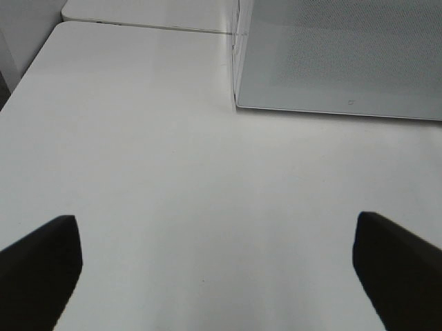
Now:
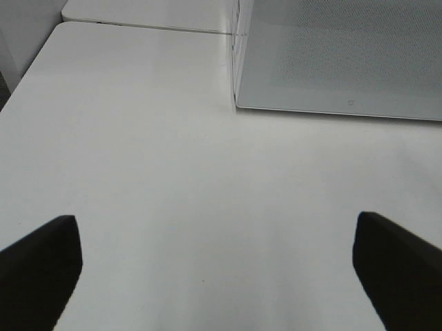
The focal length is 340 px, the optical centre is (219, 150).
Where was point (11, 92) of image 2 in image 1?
[11, 91]
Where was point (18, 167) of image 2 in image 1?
[18, 167]
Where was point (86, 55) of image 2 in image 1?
[86, 55]
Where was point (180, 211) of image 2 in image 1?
[180, 211]
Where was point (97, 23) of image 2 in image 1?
[97, 22]
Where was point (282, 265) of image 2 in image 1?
[282, 266]
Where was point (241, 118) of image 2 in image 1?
[241, 118]
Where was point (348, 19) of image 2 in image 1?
[348, 19]
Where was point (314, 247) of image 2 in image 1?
[314, 248]
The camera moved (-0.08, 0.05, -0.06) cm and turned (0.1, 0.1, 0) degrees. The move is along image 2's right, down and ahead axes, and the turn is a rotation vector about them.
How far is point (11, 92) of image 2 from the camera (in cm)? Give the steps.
Same point in image 1: (11, 91)
Lens distortion: small
Without the rotation = (11, 91) rotated by (-0.1, -0.1, 0) degrees = (10, 92)
Parallax in x = 10 - 11 = -1 px, too small to triangulate
Estimated depth ≈ 53.9 cm
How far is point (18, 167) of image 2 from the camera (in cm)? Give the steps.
Same point in image 1: (18, 167)
Lens distortion: small
Without the rotation = (18, 167) rotated by (-0.1, -0.1, 0) degrees = (17, 168)
Parallax in x = 17 - 18 = -1 px, too small to triangulate
Estimated depth ≈ 42.7 cm
